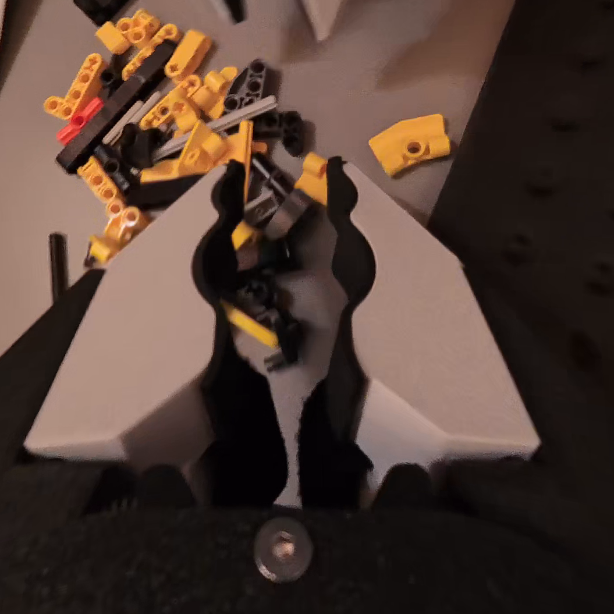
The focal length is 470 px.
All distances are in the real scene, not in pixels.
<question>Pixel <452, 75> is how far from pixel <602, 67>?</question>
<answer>Approx. 4.8 cm.</answer>
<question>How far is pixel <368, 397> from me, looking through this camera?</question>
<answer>Approx. 7.5 cm.</answer>
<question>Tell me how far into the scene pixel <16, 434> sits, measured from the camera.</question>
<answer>Approx. 6.7 cm.</answer>
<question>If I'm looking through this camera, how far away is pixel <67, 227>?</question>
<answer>Approx. 18.9 cm.</answer>
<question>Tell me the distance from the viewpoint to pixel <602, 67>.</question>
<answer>Approx. 13.6 cm.</answer>
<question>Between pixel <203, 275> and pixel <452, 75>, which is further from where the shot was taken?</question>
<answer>Pixel <452, 75>.</answer>
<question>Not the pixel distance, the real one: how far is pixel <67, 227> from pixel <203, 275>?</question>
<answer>Approx. 12.8 cm.</answer>
